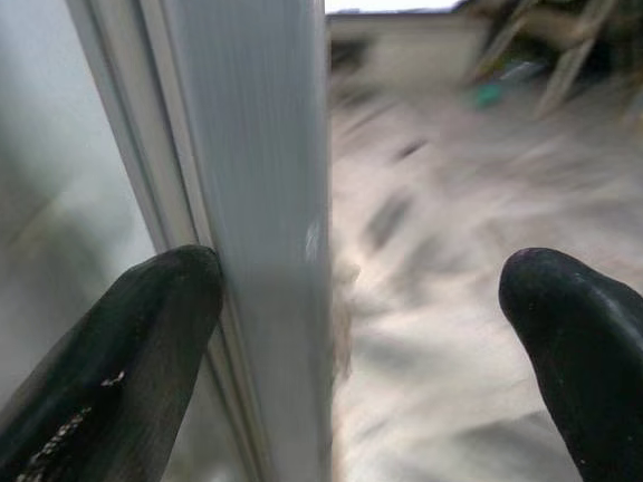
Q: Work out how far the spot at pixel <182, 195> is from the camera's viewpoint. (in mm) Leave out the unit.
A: 100
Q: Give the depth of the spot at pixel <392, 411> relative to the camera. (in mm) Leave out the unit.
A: 940
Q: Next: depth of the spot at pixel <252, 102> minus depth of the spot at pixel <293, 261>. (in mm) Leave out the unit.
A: -24
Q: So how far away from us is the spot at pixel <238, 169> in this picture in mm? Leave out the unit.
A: 90
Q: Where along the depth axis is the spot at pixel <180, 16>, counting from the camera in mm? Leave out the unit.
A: 75
